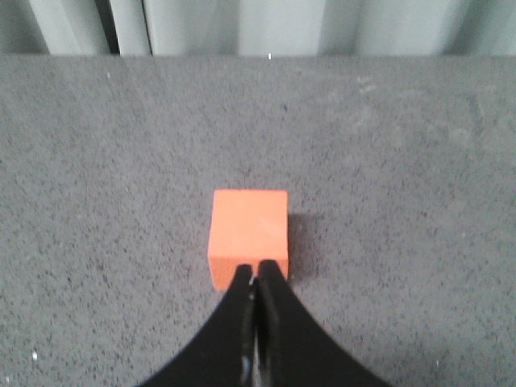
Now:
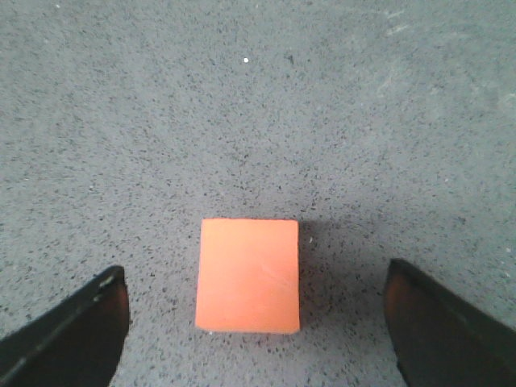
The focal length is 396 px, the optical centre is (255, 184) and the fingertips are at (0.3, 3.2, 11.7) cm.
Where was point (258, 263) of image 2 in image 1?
[257, 217]
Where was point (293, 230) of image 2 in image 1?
[283, 198]
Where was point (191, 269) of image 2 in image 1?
[203, 246]
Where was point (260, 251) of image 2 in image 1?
[258, 210]
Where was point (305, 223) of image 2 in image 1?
[296, 215]
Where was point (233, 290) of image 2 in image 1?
[237, 234]
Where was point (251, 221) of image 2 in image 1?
[251, 192]
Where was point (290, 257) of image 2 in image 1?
[281, 213]
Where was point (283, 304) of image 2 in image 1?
[275, 243]
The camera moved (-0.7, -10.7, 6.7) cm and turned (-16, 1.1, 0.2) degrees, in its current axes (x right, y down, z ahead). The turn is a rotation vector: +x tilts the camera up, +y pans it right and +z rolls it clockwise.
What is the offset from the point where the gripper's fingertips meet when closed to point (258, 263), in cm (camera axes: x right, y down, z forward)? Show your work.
Same point in image 1: (257, 217)
Lens distortion: small
With the camera's turn undone = (257, 217) rotated by (16, -1.1, -0.2) degrees = (249, 105)
Parallax in y = 105 − 263 = -158 px
Pixels from centre = 105 − 184 = -79 px
Depth = (focal length × move down − pixels from centre × move ahead) / parallax = (396 × (-10.7) − (-79) × 6.7) / (-158) = (-4237.2 − (-529.3)) / (-158) = -3707.9 / (-158) = 23.5 cm
Right of the camera = (x − centre x) × depth / focal length = (258 − 255) × 23.5 / 396 = 0.2 cm
Down from the camera = (y − centre y) × depth / focal length = (263 − 184) × 23.5 / 396 = 4.7 cm
From the fingertips = (right, down, depth) − fingertips = (0.2, 4.7, 23.5) − (0.3, 3.2, 11.7) = (-0.1, 1.5, 11.8) cm
If I closed now, would that point be between the fingertips? no
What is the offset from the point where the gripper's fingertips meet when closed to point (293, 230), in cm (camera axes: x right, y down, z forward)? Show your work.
Same point in image 1: (283, 198)
Lens distortion: small
With the camera's turn undone = (283, 198) rotated by (16, -1.1, -0.2) degrees = (276, 85)
Parallax in y = 85 − 230 = -145 px
Pixels from centre = 85 − 184 = -99 px
Depth = (focal length × move down − pixels from centre × move ahead) / parallax = (396 × (-10.7) − (-99) × 6.7) / (-145) = (-4237.2 − (-663.3)) / (-145) = -3573.9 / (-145) = 24.6 cm
Right of the camera = (x − centre x) × depth / focal length = (293 − 255) × 24.6 / 396 = 2.4 cm
Down from the camera = (y − centre y) × depth / focal length = (230 − 184) × 24.6 / 396 = 2.9 cm
From the fingertips = (right, down, depth) − fingertips = (2.4, 2.9, 24.6) − (0.3, 3.2, 11.7) = (2.1, -0.3, 12.9) cm
If I closed now, would that point be between the fingertips? no
